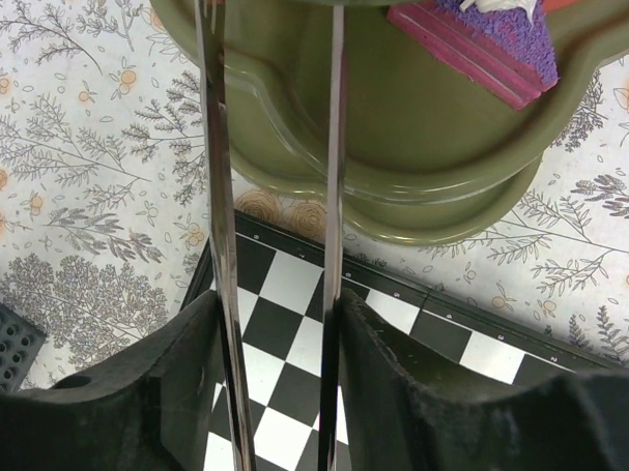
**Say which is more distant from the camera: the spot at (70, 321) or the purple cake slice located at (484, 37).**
spot at (70, 321)

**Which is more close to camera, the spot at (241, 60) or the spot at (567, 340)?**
spot at (241, 60)

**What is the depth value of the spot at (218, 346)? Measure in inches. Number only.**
5.3

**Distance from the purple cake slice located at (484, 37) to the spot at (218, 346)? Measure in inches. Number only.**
5.8

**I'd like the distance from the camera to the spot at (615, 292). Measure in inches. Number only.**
12.5

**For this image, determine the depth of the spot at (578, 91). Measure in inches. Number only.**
7.3

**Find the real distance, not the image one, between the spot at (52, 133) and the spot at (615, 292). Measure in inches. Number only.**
17.5

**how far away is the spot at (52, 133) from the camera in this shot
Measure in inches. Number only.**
14.2

